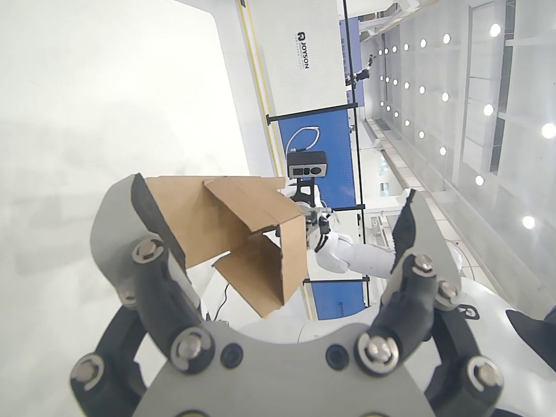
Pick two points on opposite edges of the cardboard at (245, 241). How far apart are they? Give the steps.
True size ≈ 16.1 cm
Edge pixels: (213, 176), (278, 308)
Size in the image = √((278 - 213)² + (308 - 176)²) = 147 px
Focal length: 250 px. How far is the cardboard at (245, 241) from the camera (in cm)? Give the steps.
Distance = focal length · true size / size in the image = 250 · 16.1 / 147 = 27.4 cm
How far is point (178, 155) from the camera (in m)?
0.498
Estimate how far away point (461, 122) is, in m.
4.962
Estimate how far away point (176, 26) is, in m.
0.514
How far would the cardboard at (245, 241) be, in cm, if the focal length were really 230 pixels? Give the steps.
Distance = focal length · true size / size in the image = 230 · 16.1 / 147 = 25.2 cm
